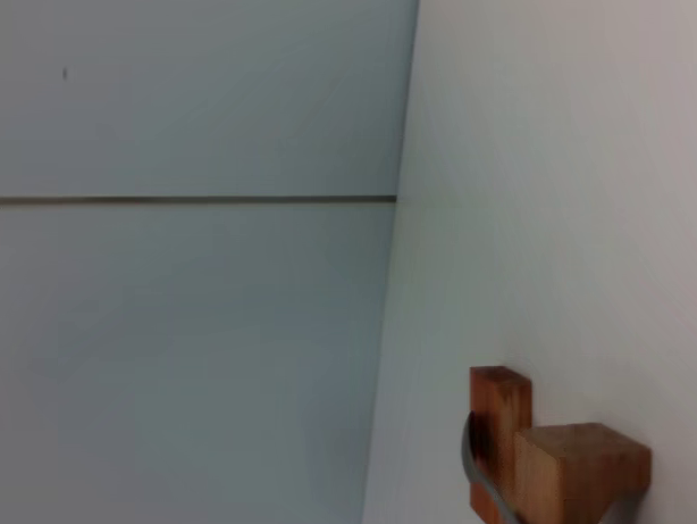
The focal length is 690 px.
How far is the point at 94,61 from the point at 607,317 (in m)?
0.366

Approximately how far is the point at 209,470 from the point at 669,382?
441 mm

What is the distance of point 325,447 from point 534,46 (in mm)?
395

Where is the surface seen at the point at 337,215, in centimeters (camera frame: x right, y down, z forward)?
(-0.8, -3.5, 51.6)

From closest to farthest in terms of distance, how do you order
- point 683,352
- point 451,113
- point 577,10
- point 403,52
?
point 683,352
point 577,10
point 451,113
point 403,52

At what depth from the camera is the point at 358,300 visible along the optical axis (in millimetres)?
541

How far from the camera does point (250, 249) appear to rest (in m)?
0.507

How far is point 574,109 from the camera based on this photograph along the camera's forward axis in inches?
9.74

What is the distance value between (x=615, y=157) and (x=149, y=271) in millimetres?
359

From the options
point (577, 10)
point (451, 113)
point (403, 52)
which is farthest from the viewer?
point (403, 52)

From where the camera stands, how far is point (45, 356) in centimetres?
49.7

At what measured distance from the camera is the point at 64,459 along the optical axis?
1.724ft

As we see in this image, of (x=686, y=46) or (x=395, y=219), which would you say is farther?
(x=395, y=219)

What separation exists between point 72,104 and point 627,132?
1.192 feet

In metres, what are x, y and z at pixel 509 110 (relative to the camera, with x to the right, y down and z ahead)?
(0.072, -0.067, 0.307)

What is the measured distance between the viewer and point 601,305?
22.7 cm

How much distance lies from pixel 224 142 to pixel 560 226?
0.940 ft

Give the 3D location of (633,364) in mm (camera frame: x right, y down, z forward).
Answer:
(87, 31, 208)

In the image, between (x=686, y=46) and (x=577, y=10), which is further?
(x=577, y=10)

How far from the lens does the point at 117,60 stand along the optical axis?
0.452m

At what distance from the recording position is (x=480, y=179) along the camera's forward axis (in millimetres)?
340

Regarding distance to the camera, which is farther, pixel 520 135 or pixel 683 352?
pixel 520 135

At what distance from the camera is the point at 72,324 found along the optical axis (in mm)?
495
